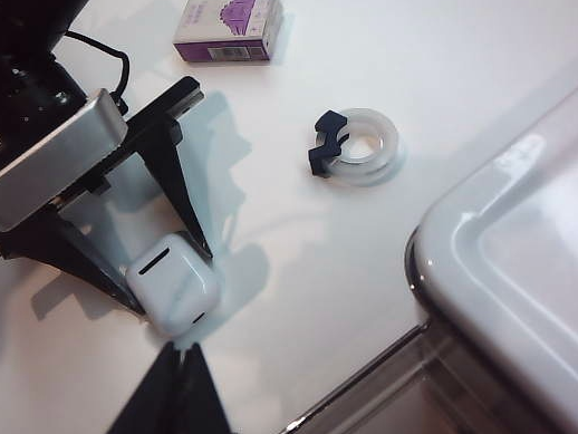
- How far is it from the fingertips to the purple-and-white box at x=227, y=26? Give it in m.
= 0.320
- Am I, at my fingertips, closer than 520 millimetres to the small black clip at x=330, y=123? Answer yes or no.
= yes
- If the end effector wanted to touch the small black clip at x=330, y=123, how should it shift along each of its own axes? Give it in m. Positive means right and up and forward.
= 0.066, -0.062, 0.225
